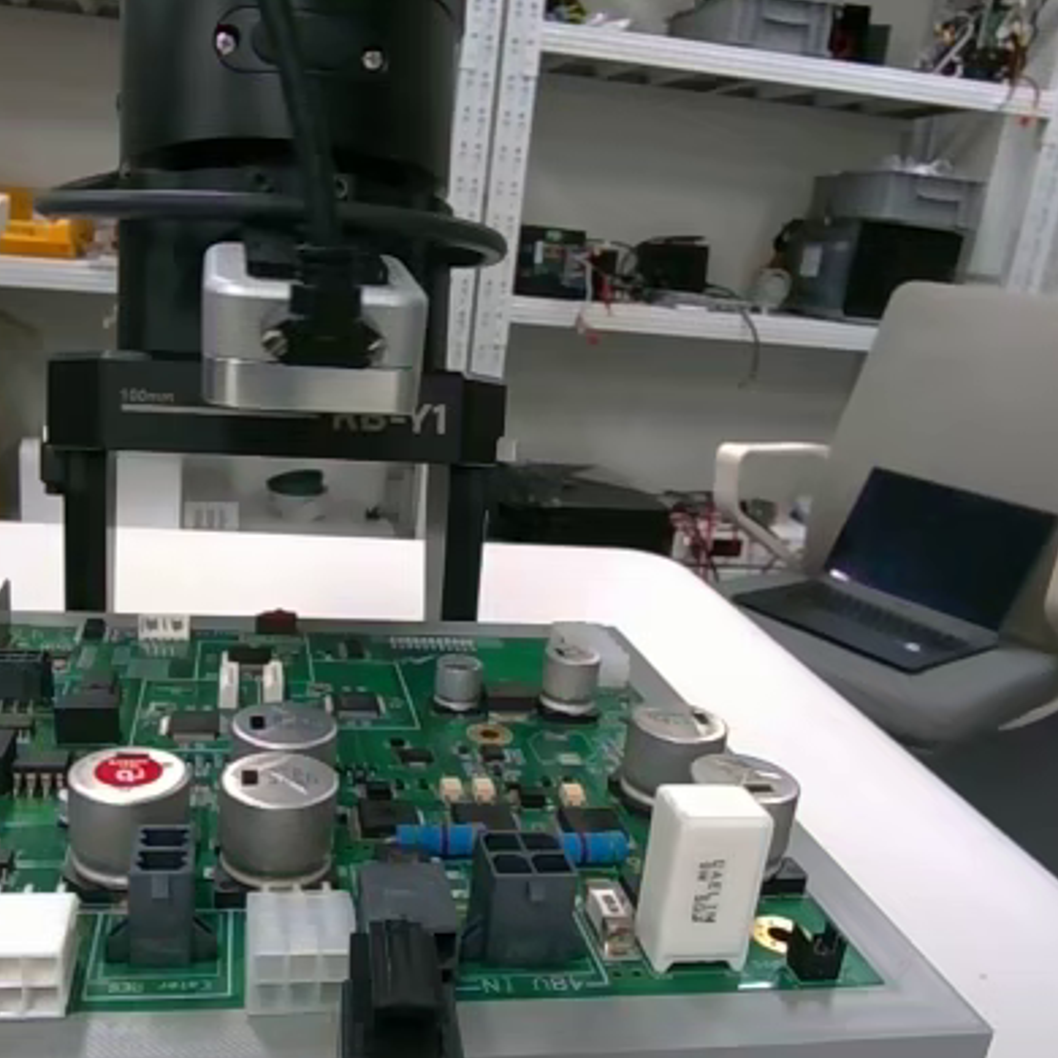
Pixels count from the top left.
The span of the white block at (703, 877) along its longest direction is 2.5cm.
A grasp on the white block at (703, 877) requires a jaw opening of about 1.6cm.
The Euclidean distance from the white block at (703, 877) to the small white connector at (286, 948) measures 5.8cm.
